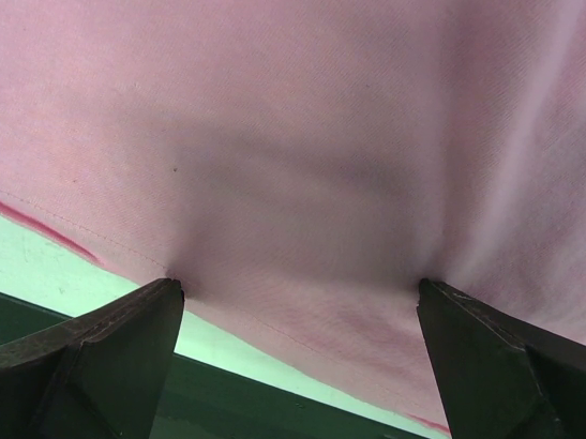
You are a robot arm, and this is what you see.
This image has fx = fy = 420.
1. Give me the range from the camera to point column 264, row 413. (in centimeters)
It's roughly 22.8 centimeters from the lens.
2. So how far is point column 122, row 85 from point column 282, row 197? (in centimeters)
Approximately 5.5 centimeters.
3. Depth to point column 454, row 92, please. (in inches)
The depth is 4.0 inches.
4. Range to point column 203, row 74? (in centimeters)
Maybe 10.8 centimeters.
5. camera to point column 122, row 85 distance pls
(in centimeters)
The camera is 11.4 centimeters from point column 122, row 85.
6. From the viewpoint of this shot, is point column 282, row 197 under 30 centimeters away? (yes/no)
yes
